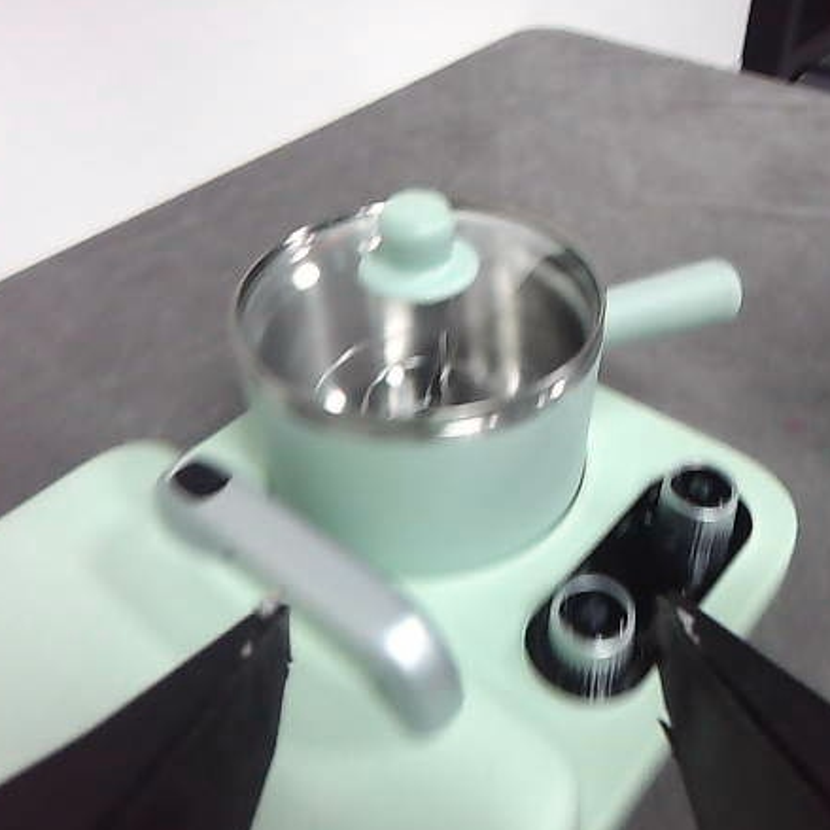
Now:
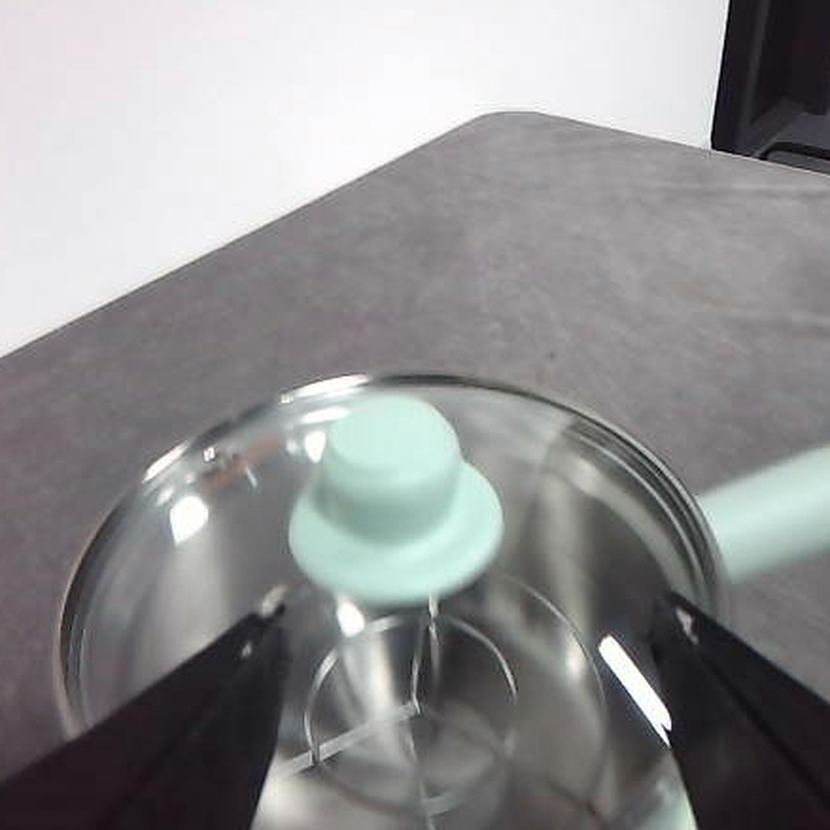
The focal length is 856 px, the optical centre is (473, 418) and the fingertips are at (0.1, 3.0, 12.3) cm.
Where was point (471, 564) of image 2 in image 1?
[458, 285]
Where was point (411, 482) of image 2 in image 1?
[426, 232]
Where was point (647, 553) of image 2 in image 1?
[569, 308]
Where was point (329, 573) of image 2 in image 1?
[379, 287]
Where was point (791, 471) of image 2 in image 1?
[678, 276]
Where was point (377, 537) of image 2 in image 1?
[406, 269]
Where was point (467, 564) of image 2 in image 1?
[456, 285]
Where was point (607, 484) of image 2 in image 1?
[550, 268]
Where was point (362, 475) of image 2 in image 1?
[398, 226]
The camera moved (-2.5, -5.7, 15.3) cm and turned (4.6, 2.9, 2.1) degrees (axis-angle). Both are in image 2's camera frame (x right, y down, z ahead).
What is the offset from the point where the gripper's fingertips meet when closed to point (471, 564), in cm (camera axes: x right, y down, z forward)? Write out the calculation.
Match in image 1: (458, 285)
Lens distortion: small
With the camera's turn undone = (458, 285) rotated by (-4.6, -2.9, -2.1) degrees = (411, 356)
Disparity in y = 356 - 564 = -208 px
Pixels from centre = 356 - 418 = -62 px
Depth = (focal length * move down - pixels from centre * move ahead) / disparity = (856 * (-5.7) - (-62) * 15.3) / (-208) = (-4879.2 - (-948.6)) / (-208) = -3930.6 / (-208) = 18.9 cm
Right of the camera = (x - centre x) * depth / focal length = (471 - 473) * 18.9 / 856 = 0.0 cm
Down from the camera = (y - centre y) * depth / focal length = (564 - 418) * 18.9 / 856 = 3.2 cm
Offset = (right, down, depth) - fingertips = (0.0, 3.2, 18.9) - (0.1, 3.0, 12.3) = (-0.1, 0.2, 6.6) cm
Between the fingers? no
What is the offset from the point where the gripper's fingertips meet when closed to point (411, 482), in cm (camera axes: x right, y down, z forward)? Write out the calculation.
Match in image 1: (426, 232)
Lens distortion: small
With the camera's turn undone = (426, 232) rotated by (-4.6, -2.9, -2.1) degrees = (378, 305)
Disparity in y = 305 - 482 = -177 px
Pixels from centre = 305 - 418 = -113 px
Depth = (focal length * move down - pixels from centre * move ahead) / disparity = (856 * (-5.7) - (-113) * 15.3) / (-177) = (-4879.2 - (-1728.9)) / (-177) = -3150.3 / (-177) = 17.8 cm
Right of the camera = (x - centre x) * depth / focal length = (411 - 473) * 17.8 / 856 = -1.3 cm
Down from the camera = (y - centre y) * depth / focal length = (482 - 418) * 17.8 / 856 = 1.3 cm
Offset = (right, down, depth) - fingertips = (-1.3, 1.3, 17.8) - (0.1, 3.0, 12.3) = (-1.4, -1.7, 5.5) cm
Between the fingers? no
